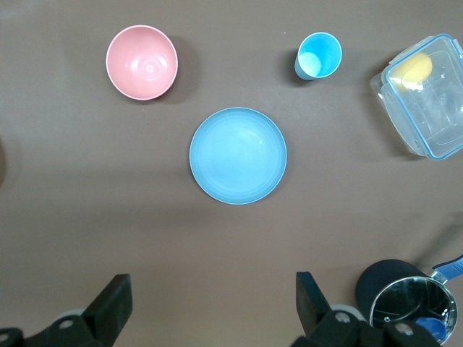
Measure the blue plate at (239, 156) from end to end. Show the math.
Physical size ≈ 20.4 cm
Opposite edges: (238, 107), (238, 204)
Apparent size = 204 − 107 = 97 px
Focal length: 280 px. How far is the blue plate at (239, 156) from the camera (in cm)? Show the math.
Depth = focal length × physical size / apparent size = 280 × 20.4 / 97 = 58.9 cm
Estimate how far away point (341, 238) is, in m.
0.622
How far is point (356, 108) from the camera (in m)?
0.581
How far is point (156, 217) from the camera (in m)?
0.620
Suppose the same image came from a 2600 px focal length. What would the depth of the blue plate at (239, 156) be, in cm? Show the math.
Depth = focal length × physical size / apparent size = 2600 × 20.4 / 97 = 546.8 cm
